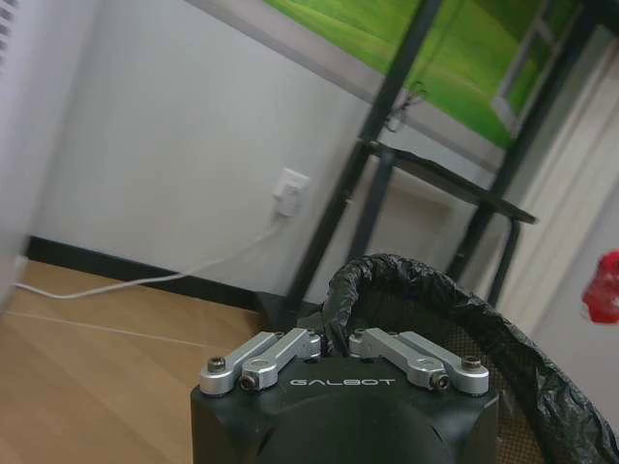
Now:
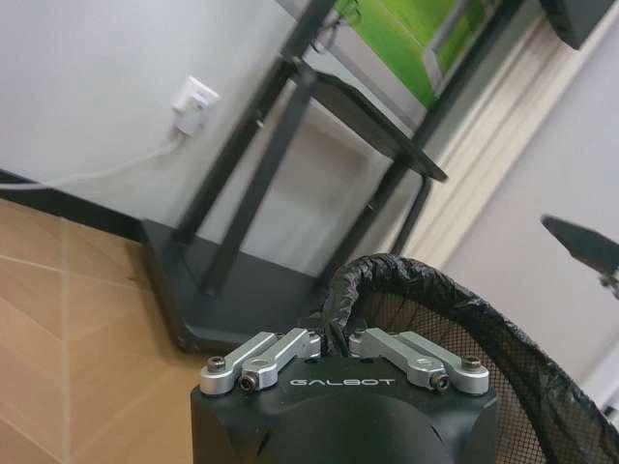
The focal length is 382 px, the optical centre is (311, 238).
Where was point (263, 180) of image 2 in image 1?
[359, 251]
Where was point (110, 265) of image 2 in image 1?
[237, 335]
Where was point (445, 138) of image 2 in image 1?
[529, 177]
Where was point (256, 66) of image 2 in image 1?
[339, 148]
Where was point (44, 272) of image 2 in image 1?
[193, 347]
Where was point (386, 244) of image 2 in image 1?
[483, 288]
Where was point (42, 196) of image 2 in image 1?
[182, 283]
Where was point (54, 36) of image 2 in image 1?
[186, 161]
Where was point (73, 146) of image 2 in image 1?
[202, 240]
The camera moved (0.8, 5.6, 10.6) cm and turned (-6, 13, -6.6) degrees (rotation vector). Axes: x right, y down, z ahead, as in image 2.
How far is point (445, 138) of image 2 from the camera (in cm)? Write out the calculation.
Same point in image 1: (529, 177)
Lens distortion: small
Without the rotation = (529, 177) rotated by (6, -13, 6.6) degrees = (436, 162)
Parallax in y = 162 - 138 = 24 px
Pixels from centre = 162 - 238 = -76 px
Depth = (focal length · move down - pixels from centre · move ahead) / parallax = (382 · 5.6 - (-76) · 10.6) / 24 = (2139.2 - (-805.6)) / 24 = 2944.8 / 24 = 122.7 cm
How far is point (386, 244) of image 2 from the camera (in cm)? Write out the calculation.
Same point in image 1: (483, 288)
Lens distortion: small
Without the rotation = (483, 288) rotated by (6, -13, 6.6) degrees = (382, 259)
Parallax in y = 259 - 244 = 15 px
Pixels from centre = 259 - 238 = 21 px
Depth = (focal length · move down - pixels from centre · move ahead) / parallax = (382 · 5.6 - 21 · 10.6) / 15 = (2139.2 - 222.6) / 15 = 1916.6 / 15 = 127.8 cm
